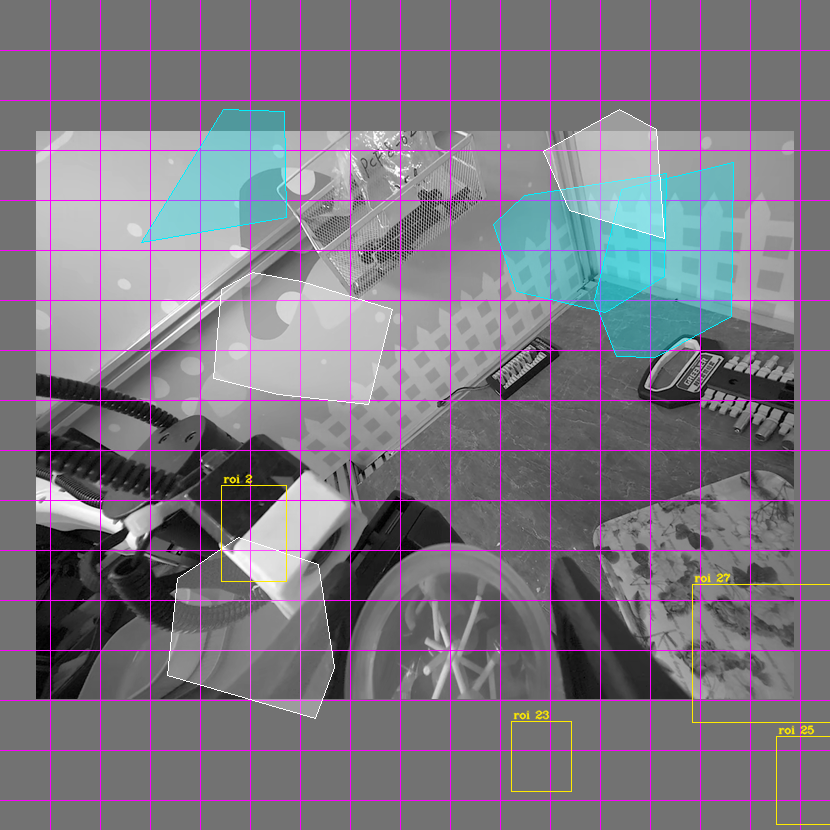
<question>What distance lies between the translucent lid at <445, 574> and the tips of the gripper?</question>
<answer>~0.2 inches</answer>
